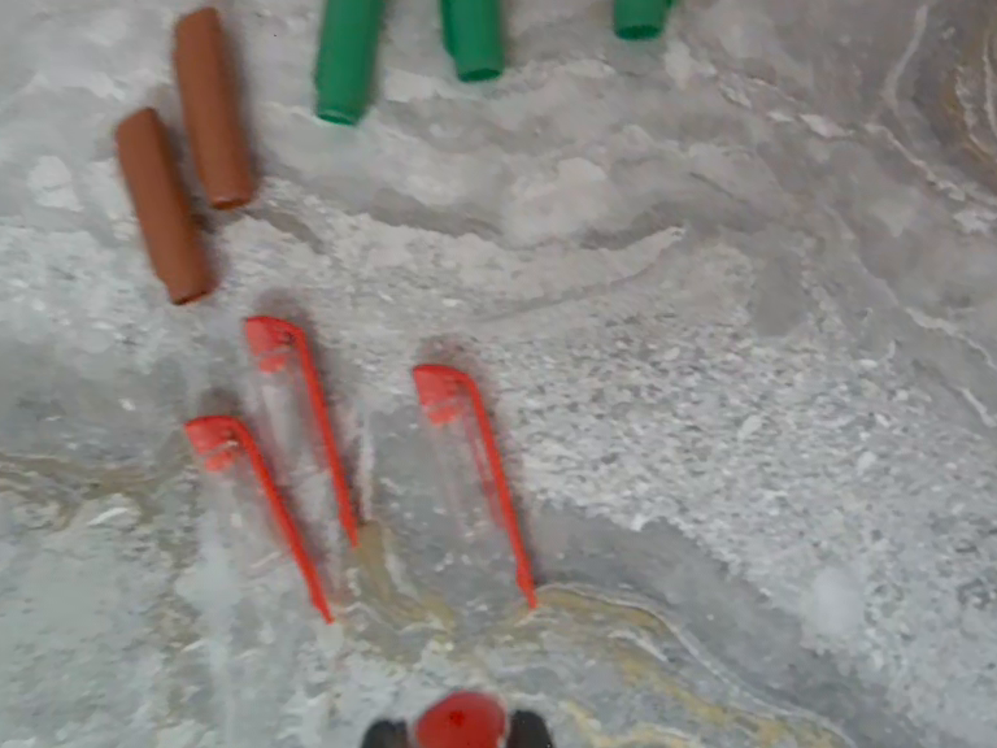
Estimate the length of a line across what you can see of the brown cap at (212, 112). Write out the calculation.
Actual span ≈ 4.3 cm
Opposite edges: (194, 12), (230, 208)
Span in pixels = sqrt((230 - 194)^2 + (208 - 12)^2) = 199 px
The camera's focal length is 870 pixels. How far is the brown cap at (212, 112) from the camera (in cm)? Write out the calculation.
Distance = focal length * actual span / span in pixels = 870 * 4.3 / 199 = 18.8 cm
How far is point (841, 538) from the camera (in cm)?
17.1
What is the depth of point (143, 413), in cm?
20.6
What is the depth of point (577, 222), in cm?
18.7
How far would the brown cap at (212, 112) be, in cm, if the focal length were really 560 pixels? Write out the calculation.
Distance = focal length * actual span / span in pixels = 560 * 4.3 / 199 = 12.1 cm
